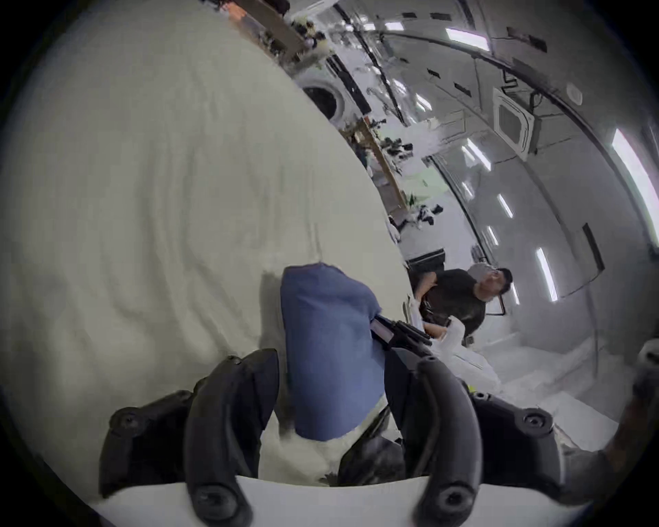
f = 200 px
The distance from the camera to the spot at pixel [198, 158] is 13 cm.
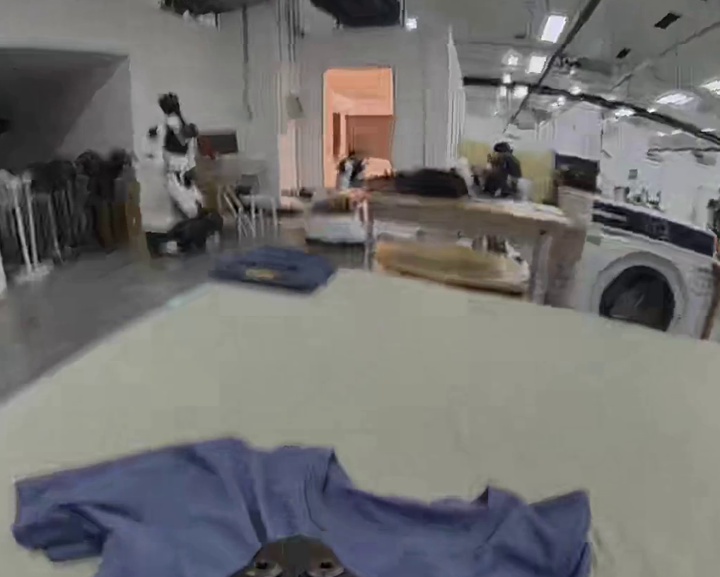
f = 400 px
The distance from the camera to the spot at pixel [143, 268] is 308 cm.
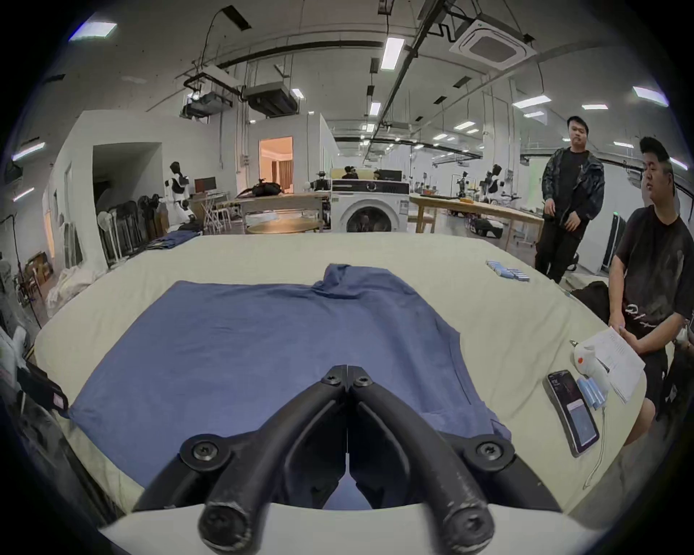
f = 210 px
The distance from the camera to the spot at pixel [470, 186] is 548 cm.
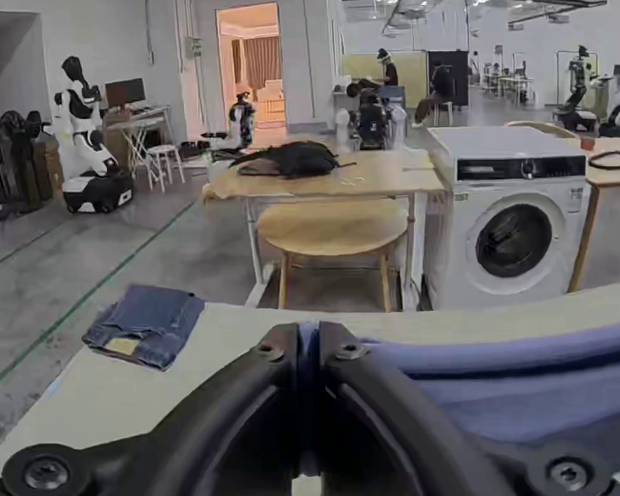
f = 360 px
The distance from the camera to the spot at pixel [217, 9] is 512 cm.
